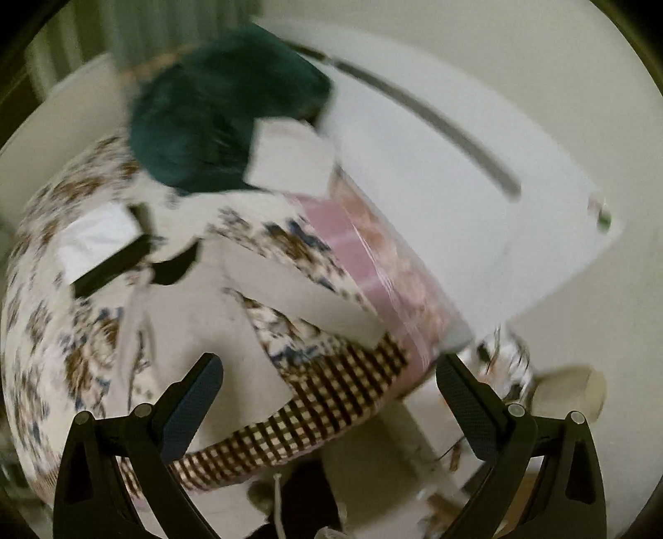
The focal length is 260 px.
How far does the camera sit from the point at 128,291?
546 mm

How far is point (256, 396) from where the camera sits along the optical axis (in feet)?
1.581

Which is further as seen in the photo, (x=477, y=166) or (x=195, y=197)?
(x=195, y=197)

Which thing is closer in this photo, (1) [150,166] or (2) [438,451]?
(2) [438,451]

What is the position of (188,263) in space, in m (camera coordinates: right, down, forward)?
(-0.365, -0.045, 0.592)

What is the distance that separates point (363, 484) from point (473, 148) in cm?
111.0

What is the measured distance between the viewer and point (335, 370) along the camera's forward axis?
1.706 feet

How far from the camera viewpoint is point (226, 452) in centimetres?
42.3

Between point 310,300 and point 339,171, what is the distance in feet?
1.565

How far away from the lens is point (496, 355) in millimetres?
582

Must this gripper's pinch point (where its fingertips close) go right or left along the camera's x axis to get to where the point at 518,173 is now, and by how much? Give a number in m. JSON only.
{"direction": "right", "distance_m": 0.352}

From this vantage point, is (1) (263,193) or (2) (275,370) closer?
(2) (275,370)

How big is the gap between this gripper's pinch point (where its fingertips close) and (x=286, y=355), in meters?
0.425

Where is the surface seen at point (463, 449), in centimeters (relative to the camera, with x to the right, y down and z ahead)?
(33.0, 41.4, 46.5)

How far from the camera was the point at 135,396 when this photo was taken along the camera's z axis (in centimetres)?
42.5

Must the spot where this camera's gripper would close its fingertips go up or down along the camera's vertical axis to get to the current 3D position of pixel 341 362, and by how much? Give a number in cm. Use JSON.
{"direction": "down", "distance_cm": 13.6}

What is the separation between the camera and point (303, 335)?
0.545m

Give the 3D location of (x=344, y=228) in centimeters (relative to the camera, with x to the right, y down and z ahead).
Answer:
(4.0, -14.2, 67.5)

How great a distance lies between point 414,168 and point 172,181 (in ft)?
2.425

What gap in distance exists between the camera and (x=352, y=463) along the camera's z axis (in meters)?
0.783

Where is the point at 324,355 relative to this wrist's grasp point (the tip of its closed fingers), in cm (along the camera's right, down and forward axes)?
(-1.1, 12.1, 40.2)

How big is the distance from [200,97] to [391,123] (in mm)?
663

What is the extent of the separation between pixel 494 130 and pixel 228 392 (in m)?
0.757

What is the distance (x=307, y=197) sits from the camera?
0.708m

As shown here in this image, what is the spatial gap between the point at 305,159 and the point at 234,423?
2.396 ft
